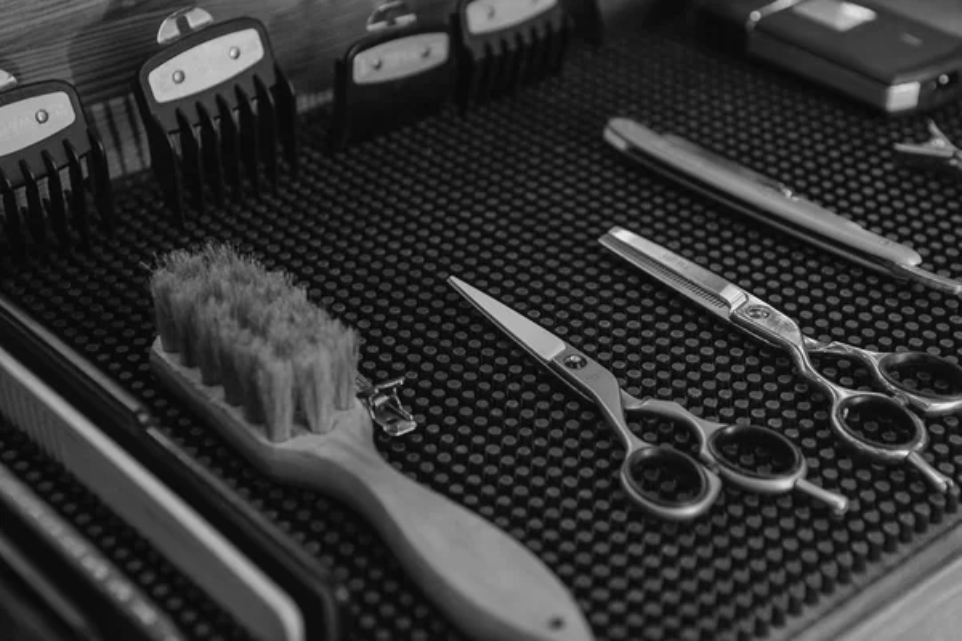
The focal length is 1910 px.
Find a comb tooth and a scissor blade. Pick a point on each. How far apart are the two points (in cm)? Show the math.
Comb tooth: at (266, 129), depth ≈ 76.8 cm
Scissor blade: at (677, 271), depth ≈ 72.0 cm
Difference across the image ≈ 17.0 cm
Depth difference = 76.8 - 72.0 = 4.8 cm
Total distance = sqrt(difference across the image^2 + depth difference^2) = sqrt(17.0^2 + 4.8^2) = 17.7 cm
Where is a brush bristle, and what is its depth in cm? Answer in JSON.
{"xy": [255, 338], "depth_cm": 62.4}
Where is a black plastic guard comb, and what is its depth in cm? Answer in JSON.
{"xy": [215, 109], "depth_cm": 75.8}
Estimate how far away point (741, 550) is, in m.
0.610
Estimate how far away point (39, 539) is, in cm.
57.8
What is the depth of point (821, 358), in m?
0.687
